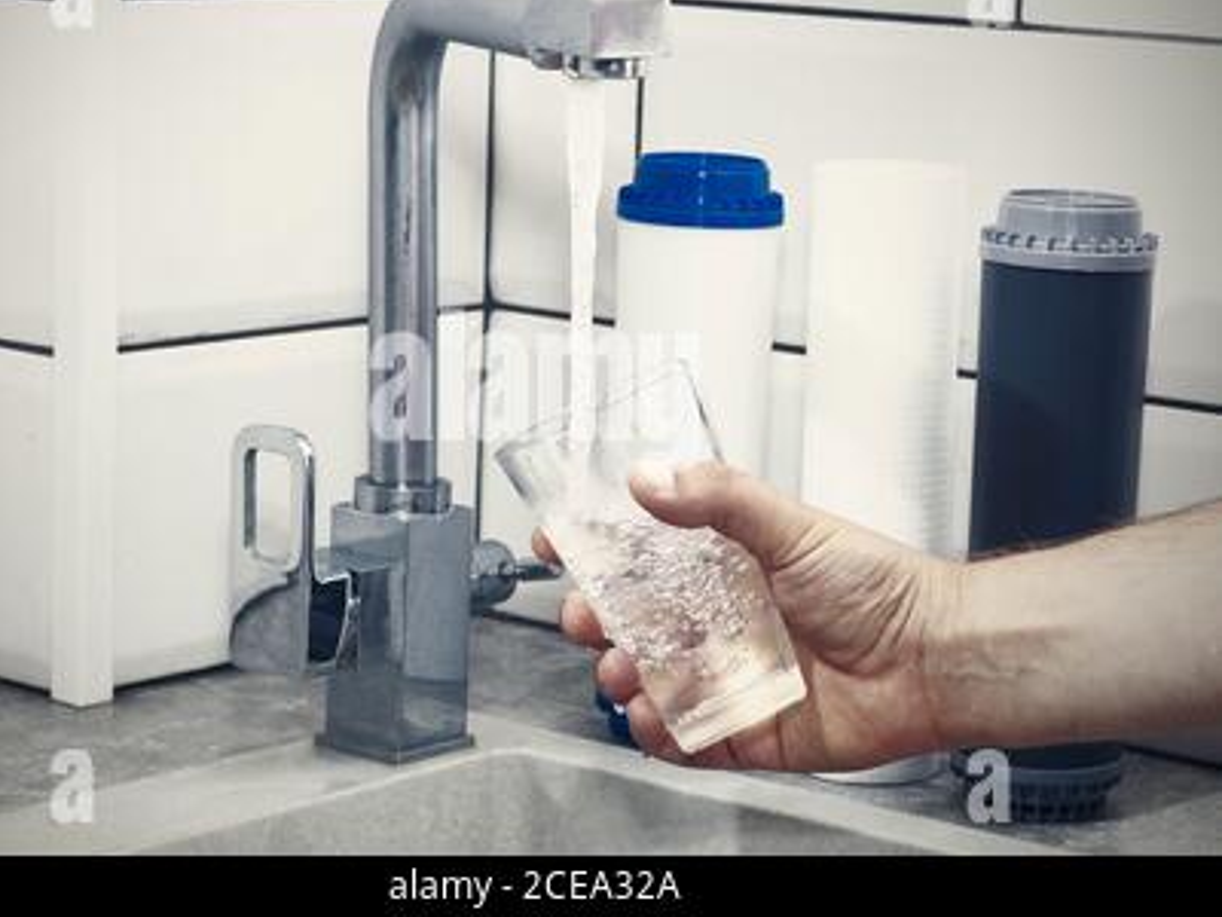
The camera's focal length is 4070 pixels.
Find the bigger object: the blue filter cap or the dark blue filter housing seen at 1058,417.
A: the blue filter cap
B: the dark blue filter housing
B

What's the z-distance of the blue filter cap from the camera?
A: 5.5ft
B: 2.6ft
A

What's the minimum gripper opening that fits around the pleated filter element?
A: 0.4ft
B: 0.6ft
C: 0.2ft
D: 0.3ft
C

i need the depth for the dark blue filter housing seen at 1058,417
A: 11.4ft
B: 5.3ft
B

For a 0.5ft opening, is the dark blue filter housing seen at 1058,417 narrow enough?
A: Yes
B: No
A

